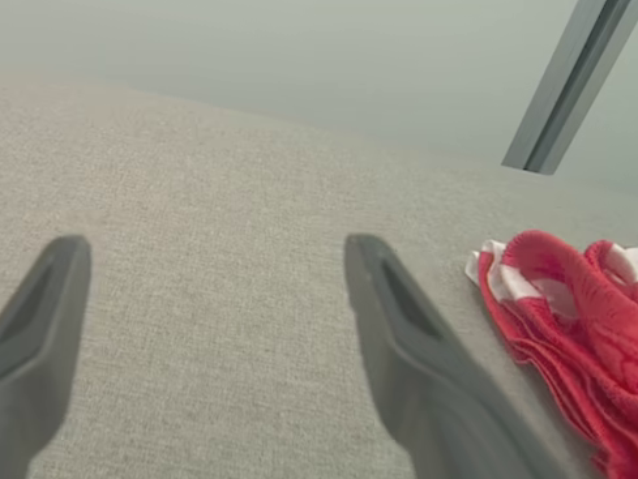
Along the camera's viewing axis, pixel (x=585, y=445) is 0.279 m out.
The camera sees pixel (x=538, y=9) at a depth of 0.699 m.
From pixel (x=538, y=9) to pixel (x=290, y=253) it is 0.510 m.
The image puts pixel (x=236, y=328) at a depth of 0.279 m.
